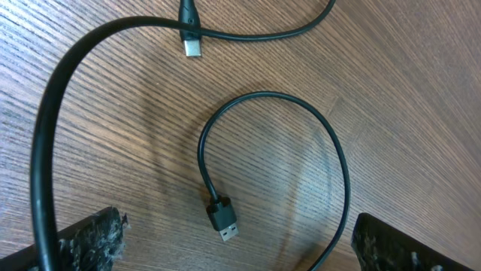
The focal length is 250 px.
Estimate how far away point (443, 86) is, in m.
0.221
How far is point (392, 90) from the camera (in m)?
0.195
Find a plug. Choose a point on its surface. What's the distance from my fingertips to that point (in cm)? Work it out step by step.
Where the fingertips would meet: pixel (238, 222), depth ≈ 9.5 cm
Plug: pixel (221, 214), depth ≈ 14.3 cm
Forward = object depth - fingertip depth = 14.3 - 9.5 = 4.8 cm
Right of the fingertips ≈ -1.1 cm
Down from the fingertips ≈ 1.2 cm
Straight-line distance = √(forward² + right² + down²) = √(4.8² + (-1.1)² + 1.2²) = 5.1 cm
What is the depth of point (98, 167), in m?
0.119
